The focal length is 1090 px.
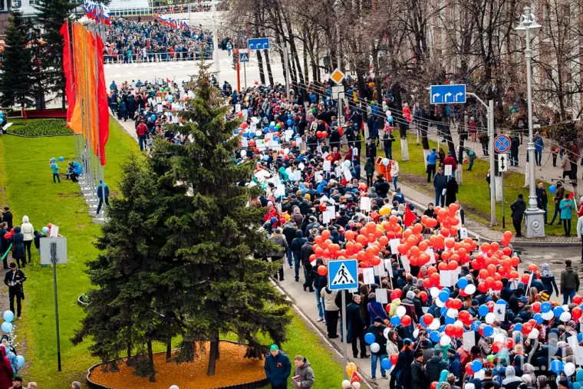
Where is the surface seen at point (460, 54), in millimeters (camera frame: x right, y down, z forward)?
(6130, -5060, 39562)

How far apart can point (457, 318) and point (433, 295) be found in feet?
5.09

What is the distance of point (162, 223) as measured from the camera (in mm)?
21391

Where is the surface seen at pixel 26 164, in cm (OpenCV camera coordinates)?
(-1123, -127, 4625)

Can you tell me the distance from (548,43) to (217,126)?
71.2ft

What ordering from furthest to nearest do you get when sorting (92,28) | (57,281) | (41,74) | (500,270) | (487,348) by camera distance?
1. (41,74)
2. (92,28)
3. (57,281)
4. (500,270)
5. (487,348)

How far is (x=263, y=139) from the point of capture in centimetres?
4441

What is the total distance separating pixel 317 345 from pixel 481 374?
20.5 ft

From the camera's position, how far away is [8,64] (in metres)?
61.0

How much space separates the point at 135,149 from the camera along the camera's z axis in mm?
49125

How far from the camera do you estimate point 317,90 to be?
5784 cm

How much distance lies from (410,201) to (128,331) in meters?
18.4

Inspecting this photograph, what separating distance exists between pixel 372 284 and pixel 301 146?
1908cm

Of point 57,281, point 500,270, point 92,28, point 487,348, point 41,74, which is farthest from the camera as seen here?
point 41,74

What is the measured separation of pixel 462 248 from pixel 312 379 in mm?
6884

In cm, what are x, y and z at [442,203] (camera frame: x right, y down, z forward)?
(491, 30, 3556)

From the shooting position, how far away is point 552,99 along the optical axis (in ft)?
124

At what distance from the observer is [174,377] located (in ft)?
71.1

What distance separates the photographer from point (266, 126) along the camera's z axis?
47906mm

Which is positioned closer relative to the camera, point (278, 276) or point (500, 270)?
point (500, 270)

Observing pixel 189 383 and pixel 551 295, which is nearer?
pixel 189 383

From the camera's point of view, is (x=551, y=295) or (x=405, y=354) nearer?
(x=405, y=354)

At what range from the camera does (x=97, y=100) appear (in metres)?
33.4
